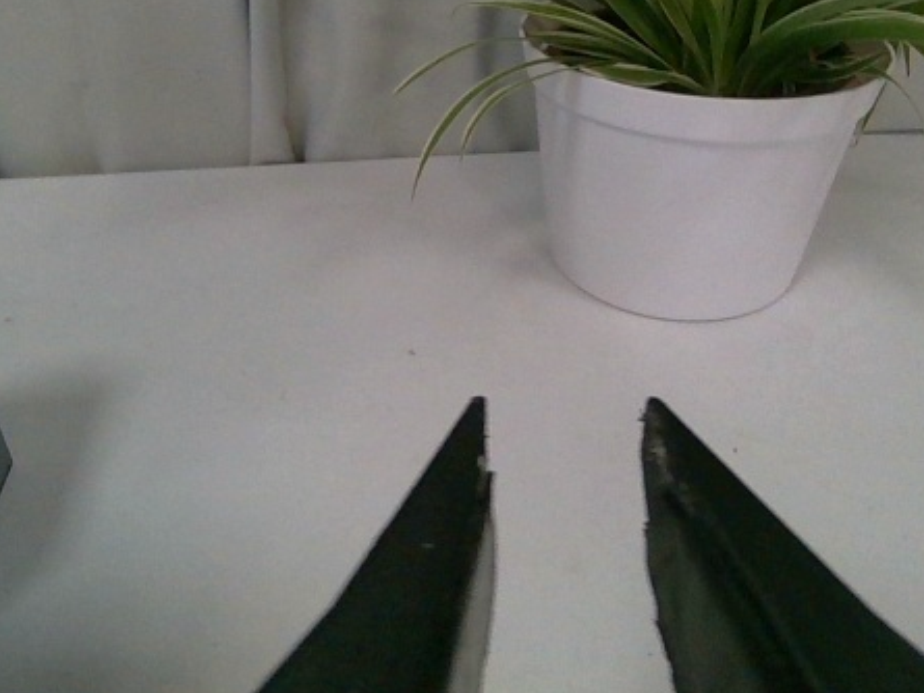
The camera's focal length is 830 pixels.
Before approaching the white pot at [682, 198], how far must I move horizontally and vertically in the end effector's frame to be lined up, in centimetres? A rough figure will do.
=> right 9 centimetres, down 11 centimetres
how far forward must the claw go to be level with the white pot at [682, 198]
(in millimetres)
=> 263 millimetres
